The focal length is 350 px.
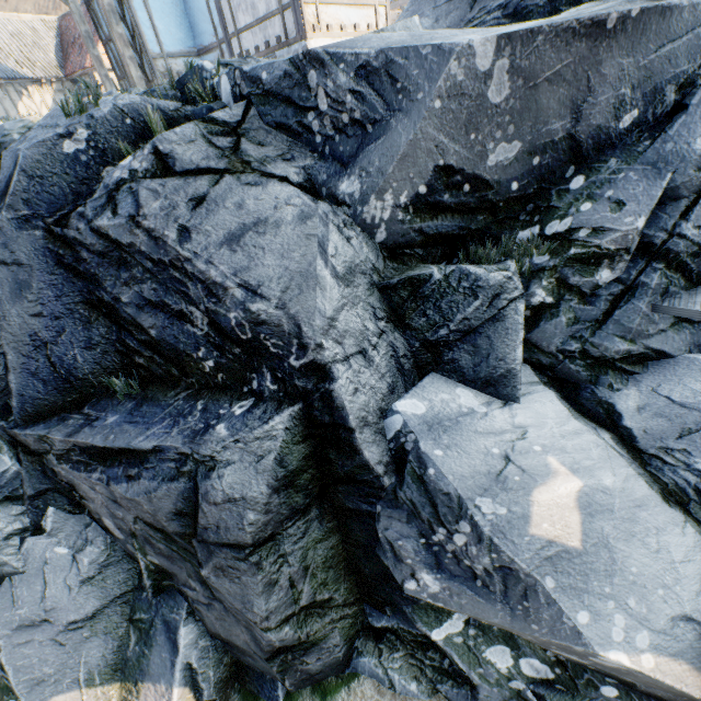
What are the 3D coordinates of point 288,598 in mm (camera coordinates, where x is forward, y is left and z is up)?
(4469, 789, -3163)

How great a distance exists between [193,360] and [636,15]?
19.7 ft

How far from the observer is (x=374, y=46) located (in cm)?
364

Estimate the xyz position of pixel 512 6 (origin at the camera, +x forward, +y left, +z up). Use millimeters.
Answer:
(4898, -2258, 4814)

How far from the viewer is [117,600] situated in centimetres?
543

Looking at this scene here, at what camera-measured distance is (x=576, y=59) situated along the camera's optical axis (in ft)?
11.7

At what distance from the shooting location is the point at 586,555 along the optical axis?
3693 millimetres

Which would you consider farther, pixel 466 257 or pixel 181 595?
pixel 181 595

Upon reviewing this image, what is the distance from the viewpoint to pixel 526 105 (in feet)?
12.3

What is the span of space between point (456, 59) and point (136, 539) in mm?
6880

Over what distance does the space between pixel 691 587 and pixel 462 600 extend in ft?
8.11

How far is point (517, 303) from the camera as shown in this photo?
14.1ft

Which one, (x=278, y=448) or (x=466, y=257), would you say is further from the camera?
(x=466, y=257)

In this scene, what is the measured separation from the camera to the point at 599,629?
132 inches

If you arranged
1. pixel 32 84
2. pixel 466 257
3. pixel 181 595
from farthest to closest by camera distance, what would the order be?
pixel 32 84, pixel 181 595, pixel 466 257

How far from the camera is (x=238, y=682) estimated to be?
5.55 meters

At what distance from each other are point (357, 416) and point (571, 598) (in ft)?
8.95

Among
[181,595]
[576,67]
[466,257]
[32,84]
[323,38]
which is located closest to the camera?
[576,67]

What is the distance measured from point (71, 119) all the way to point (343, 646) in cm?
840

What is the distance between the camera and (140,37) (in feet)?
31.3

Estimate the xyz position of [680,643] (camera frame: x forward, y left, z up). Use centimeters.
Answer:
(349, -329, -292)

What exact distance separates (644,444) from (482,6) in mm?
6702

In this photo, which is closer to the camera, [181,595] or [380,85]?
[380,85]
